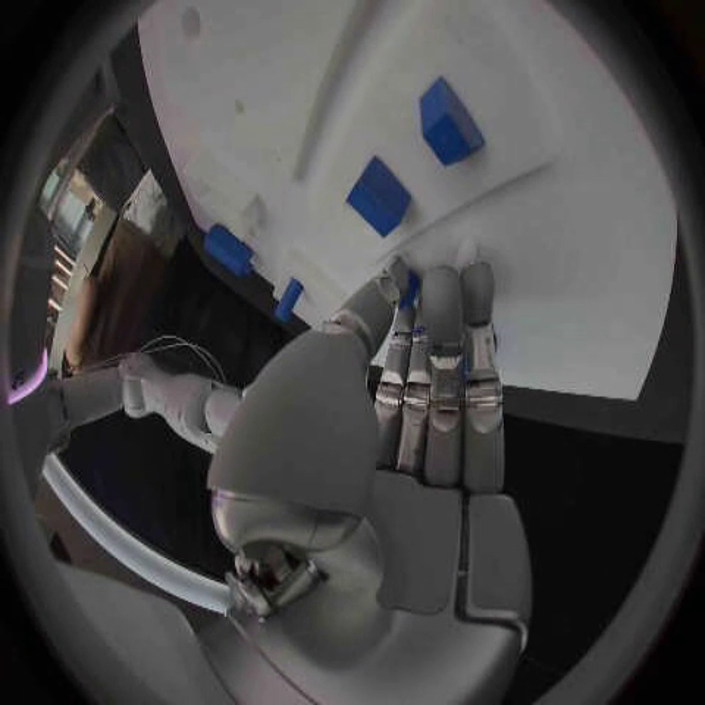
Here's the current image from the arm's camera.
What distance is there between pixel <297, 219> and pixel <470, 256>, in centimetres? 11.3 centimetres or so.
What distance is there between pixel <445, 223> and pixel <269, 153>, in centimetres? 9.9 centimetres or so.
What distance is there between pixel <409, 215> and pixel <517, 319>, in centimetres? 8.2 centimetres or so.
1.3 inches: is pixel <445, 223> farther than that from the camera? yes
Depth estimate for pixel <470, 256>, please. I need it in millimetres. Around 78 millimetres.
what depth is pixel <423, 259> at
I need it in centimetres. Pixel <423, 259> sits about 10.4 centimetres away.
